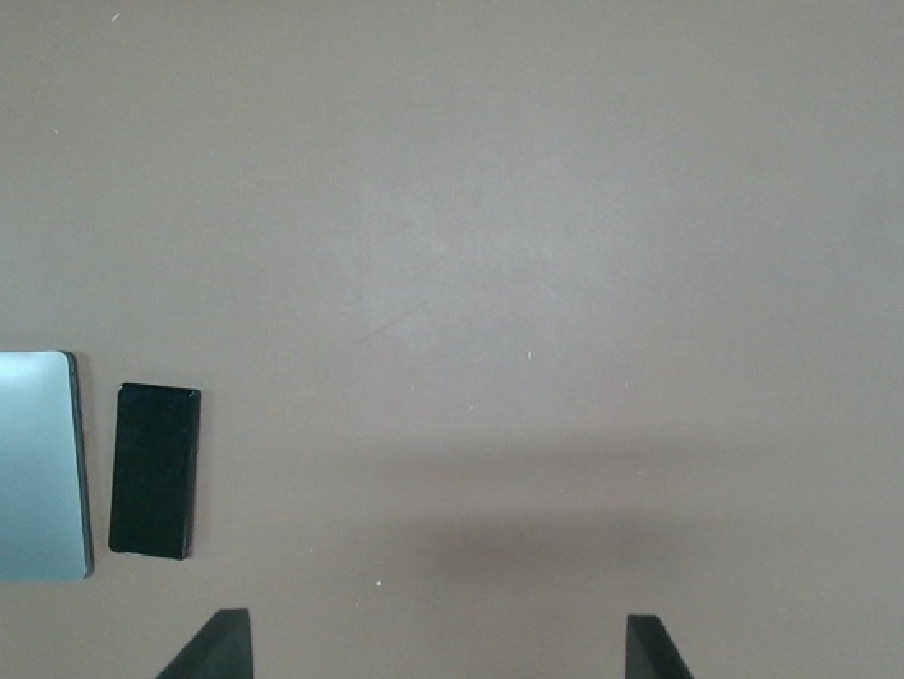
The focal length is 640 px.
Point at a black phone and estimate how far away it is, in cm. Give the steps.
Pixel: (156, 436)
Endpoints: (149, 555), (160, 387)
Size in the image = sqrt((160 - 149)^2 + (555 - 387)^2) = 168 px
Real size ≈ 15.4 cm
Distance from the camera = focal length * real size / size in the image = 640 * 15.4 / 168 = 58.7 cm
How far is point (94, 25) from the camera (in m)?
0.546
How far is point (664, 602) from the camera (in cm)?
58.2
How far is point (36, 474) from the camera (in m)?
0.573
